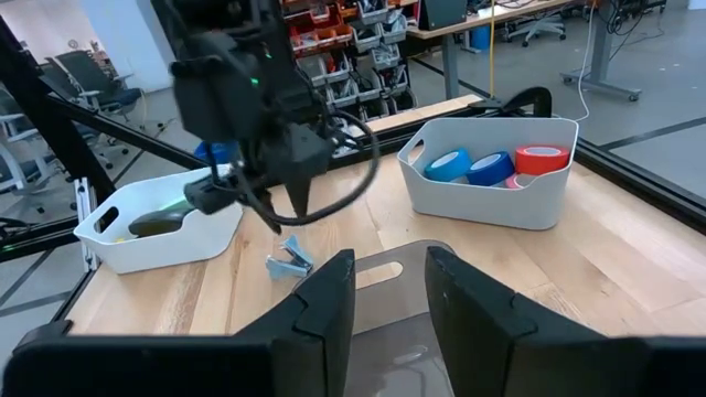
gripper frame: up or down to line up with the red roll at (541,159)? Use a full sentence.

In the gripper frame, pointing straight at the red roll at (541,159) requires the gripper to move down.

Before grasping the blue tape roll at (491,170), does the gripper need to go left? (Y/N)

N

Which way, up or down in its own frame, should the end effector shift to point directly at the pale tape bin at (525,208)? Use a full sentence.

For pointing at the pale tape bin at (525,208), the required vertical shift in the end effector's frame is down.

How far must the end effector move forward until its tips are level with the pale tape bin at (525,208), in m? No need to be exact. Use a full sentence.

The pale tape bin at (525,208) lies ahead of the gripper tips, along the gripper axis, by 0.27 m.

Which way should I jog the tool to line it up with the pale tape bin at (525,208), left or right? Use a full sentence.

Compared with the jaws, the pale tape bin at (525,208) is off to the right.

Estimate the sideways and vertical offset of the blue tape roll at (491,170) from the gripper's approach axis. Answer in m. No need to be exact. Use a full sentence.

To line the gripper up with the blue tape roll at (491,170) in its own frame, it should move 0.17 m to the right and 0.07 m down.

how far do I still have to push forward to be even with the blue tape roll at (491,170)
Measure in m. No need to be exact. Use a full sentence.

Along the gripper's pointing direction, the blue tape roll at (491,170) lies ahead of the fingertips by 0.35 m.

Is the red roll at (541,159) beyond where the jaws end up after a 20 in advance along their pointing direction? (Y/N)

N

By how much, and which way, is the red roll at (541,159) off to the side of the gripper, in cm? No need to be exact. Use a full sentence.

Measured sideways from the fingers, the position of the red roll at (541,159) is 21 cm to the right.

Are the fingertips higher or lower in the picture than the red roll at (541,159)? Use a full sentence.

In the picture, the fingertips appear lower than the red roll at (541,159).

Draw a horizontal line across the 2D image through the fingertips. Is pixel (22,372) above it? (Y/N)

N.

